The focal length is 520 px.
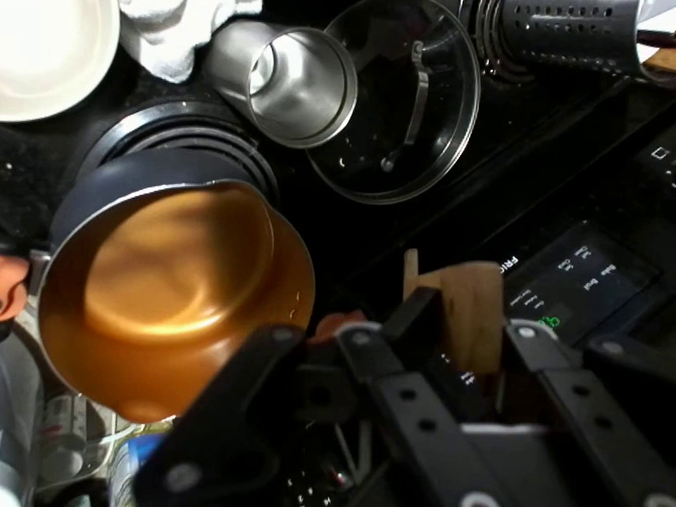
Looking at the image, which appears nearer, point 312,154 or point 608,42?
point 608,42

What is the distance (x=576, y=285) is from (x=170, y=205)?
38.9 cm

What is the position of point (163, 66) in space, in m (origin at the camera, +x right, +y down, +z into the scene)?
(-0.152, -0.164, 0.455)

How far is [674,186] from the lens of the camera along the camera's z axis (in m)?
0.54

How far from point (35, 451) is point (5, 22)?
0.36 m

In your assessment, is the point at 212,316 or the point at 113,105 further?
the point at 212,316

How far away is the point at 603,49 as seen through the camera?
1.623 feet

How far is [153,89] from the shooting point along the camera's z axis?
1.603 ft

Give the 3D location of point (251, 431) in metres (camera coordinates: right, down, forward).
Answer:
(-0.016, 0.032, 0.093)

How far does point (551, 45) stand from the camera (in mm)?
555

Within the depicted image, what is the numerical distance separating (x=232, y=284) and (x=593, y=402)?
18.33 inches

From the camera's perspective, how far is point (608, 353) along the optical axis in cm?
11.6

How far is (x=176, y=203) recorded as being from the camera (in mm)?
470

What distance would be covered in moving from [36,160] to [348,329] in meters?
0.46

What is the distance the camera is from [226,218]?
19.43 inches

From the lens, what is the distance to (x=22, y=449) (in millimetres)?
426

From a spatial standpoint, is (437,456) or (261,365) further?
(261,365)

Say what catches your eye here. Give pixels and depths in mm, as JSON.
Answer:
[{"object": "pot", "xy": [167, 296], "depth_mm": 513}]
